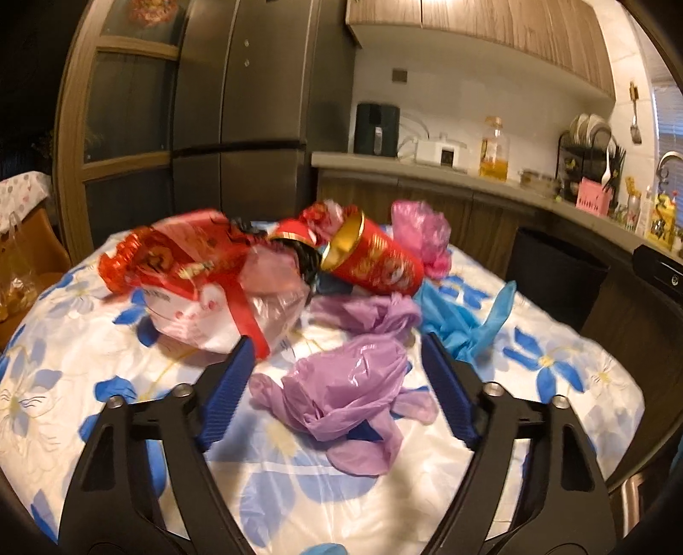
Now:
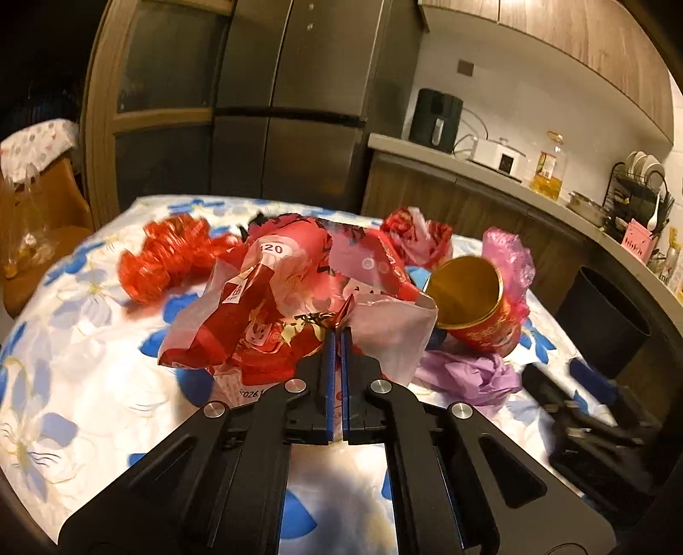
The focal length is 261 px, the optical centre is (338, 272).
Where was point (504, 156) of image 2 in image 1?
[443, 151]
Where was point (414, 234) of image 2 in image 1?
[329, 220]
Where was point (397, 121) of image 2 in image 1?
[341, 137]
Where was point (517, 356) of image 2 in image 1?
hidden
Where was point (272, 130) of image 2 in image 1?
[223, 165]
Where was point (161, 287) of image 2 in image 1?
[129, 280]
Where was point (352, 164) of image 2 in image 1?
[298, 184]
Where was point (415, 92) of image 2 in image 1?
[354, 108]
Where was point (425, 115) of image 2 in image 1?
[365, 127]
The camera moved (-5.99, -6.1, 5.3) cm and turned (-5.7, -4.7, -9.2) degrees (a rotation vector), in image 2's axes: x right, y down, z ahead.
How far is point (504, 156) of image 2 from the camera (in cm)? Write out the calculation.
Same point in image 1: (443, 151)
Lens distortion: too large to triangulate
Depth ~ 86.2 cm
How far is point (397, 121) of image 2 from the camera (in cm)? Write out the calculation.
Same point in image 1: (341, 137)
Lens distortion: too large to triangulate
Depth ~ 110.9 cm
